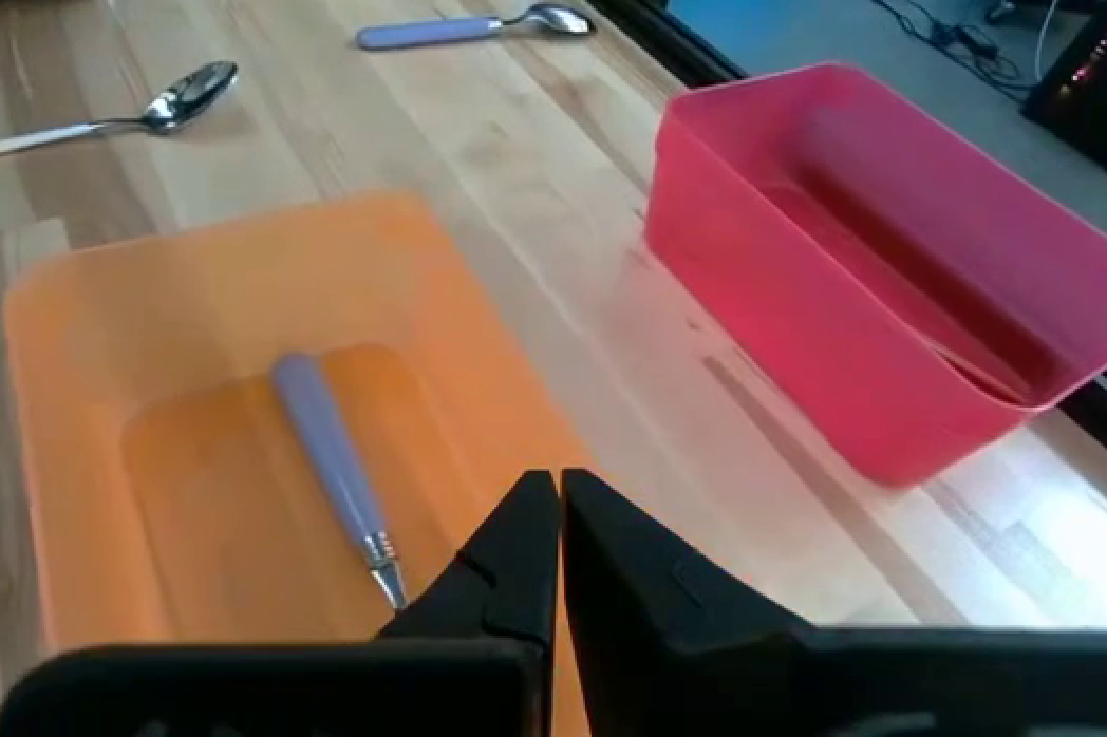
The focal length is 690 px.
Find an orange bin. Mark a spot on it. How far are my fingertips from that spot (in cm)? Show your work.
Where the fingertips would meet: at (561, 499), depth ≈ 10.9 cm
Orange bin: at (197, 550), depth ≈ 21.8 cm
Ahead = object depth - fingertip depth = 21.8 - 10.9 = 10.9 cm
Right of the fingertips ≈ -10.6 cm
Down from the fingertips ≈ 3.5 cm
Total distance = √(ahead² + right² + down²) = √(10.9² + (-10.6)² + 3.5²) = 15.6 cm
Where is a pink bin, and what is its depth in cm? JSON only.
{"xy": [930, 303], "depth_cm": 33.3}
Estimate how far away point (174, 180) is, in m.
0.323
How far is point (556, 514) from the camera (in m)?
0.087
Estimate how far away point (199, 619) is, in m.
0.206
